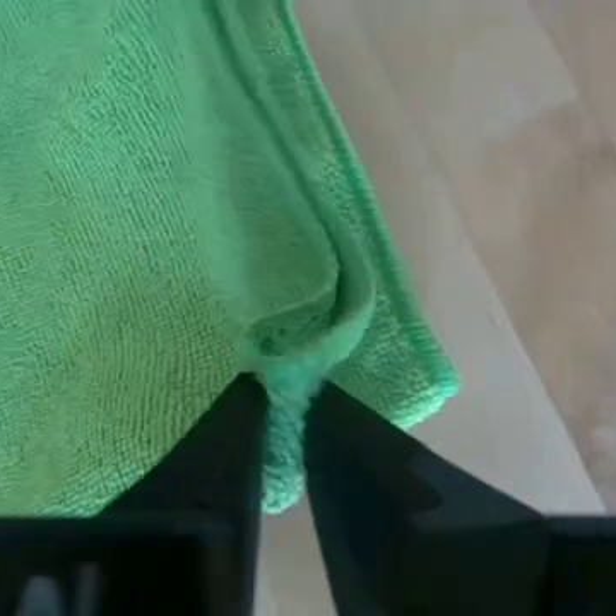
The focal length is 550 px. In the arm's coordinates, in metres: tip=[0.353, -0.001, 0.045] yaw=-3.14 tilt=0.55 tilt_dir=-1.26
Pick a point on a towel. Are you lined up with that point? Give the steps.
Towel: pixel (71, 257)
Where the gripper would land: (304, 399)
Error right in the image: about -0.069 m
Error up in the image: about 0.042 m
Image right, in the arm's axes = (cos(yaw), sin(yaw)) = (cos(-3.14), sin(-3.14)) = (-1.000, -0.002)
Image up, in the arm's axes = (-sin(yaw), cos(yaw)) = (0.002, -1.000)
Move = error right * image right + error up * image up = -0.069 * (-1.000, -0.002) + 0.042 * (0.002, -1.000) = (0.069, -0.042) m
Goal = tip + move = (0.353, -0.001) + (0.069, -0.042) = (0.422, -0.043) m
Distance to move = sqrt(0.069^2 + (-0.042)^2) = 0.081 m
Lined up (within 0.02 m)? 0.081 >= 0.02, so no
